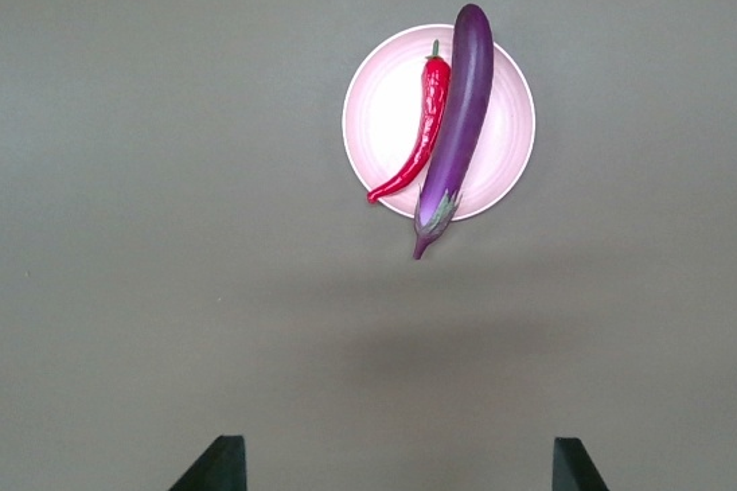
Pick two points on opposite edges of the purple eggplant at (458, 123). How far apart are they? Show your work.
True size ≈ 22.2 cm
Opposite edges: (434, 242), (482, 13)
Size in the image = √((482 − 434)² + (242 − 13)²) = 234 px
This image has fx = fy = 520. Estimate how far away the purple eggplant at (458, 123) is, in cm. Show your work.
Depth = focal length × true size ÷ size in the image = 520 × 22.2 ÷ 234 = 49.3 cm
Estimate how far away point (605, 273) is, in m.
0.579
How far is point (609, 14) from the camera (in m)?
0.532
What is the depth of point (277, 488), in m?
0.632
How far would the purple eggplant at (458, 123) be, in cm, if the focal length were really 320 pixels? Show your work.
Depth = focal length × true size ÷ size in the image = 320 × 22.2 ÷ 234 = 30.4 cm
